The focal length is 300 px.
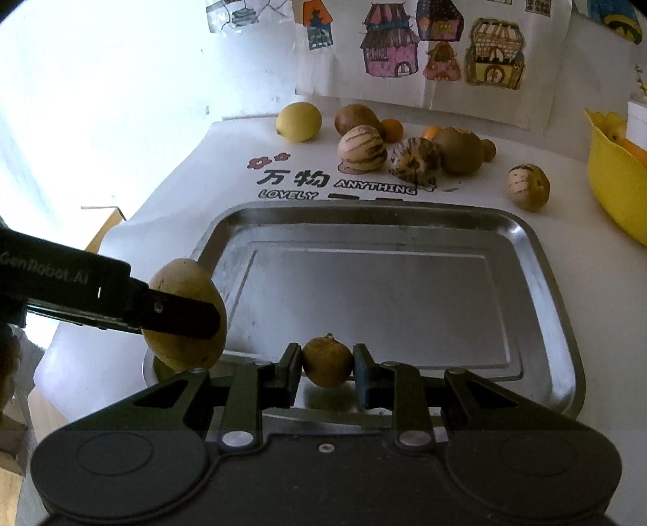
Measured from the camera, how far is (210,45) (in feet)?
1.178

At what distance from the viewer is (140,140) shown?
0.571 metres

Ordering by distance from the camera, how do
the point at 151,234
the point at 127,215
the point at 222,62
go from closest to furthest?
the point at 151,234 → the point at 222,62 → the point at 127,215

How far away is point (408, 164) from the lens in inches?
11.08

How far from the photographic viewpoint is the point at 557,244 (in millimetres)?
233

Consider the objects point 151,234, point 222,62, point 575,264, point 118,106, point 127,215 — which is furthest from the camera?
point 127,215

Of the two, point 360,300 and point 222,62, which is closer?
point 360,300

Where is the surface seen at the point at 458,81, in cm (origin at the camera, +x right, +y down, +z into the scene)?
(17.2, -25.9, 30.9)

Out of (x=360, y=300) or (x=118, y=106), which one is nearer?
(x=360, y=300)

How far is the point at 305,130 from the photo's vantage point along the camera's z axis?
14.31 inches

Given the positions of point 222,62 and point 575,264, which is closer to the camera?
point 575,264

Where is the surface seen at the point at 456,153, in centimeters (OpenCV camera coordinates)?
(13.7, -13.2, 28.2)

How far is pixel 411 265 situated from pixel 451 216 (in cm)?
6.7

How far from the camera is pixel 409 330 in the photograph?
0.657ft

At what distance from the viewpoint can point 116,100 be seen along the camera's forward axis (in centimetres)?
48.4

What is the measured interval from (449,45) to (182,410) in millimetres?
433

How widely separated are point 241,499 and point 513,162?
0.426 m

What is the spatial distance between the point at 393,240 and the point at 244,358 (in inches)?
6.09

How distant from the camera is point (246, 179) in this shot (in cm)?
34.3

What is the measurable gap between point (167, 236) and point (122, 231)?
81mm

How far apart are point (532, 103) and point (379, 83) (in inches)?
8.72

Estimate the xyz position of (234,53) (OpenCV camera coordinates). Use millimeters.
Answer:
(-150, -361, 368)

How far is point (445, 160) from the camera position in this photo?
29.0 centimetres
